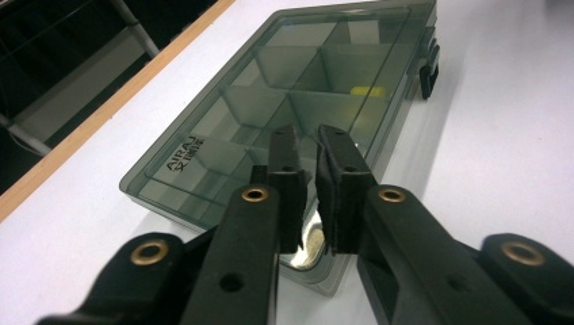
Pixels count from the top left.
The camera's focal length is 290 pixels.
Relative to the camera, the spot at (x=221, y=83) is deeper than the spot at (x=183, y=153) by 4.0 cm.
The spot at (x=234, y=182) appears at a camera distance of 15.2 cm.
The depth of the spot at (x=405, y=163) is 17.4 cm.
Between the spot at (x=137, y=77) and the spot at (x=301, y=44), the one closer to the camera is the spot at (x=301, y=44).
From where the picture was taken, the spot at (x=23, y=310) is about 19.6 cm away.
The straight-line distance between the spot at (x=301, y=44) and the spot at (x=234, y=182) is 14.1 cm.
